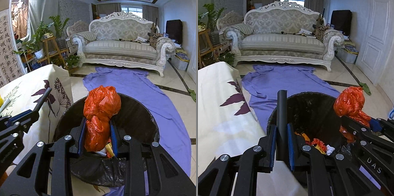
The z-distance from the camera to point (296, 62) is 63.3in.
The z-distance from the camera to the black-lined trash bin located at (308, 99) is 13.8in.
Comparing how far the floral tablecloth located at (206, 106) and the black tube located at (282, 113) are from the camera, the farther is the floral tablecloth.
Checking point (246, 92) against point (329, 27), the one with less depth is point (246, 92).
Measured from the camera, the farther of point (347, 62) and point (333, 169) is point (347, 62).
In this image, point (369, 76) is behind point (246, 143) by roughly 69.4in.
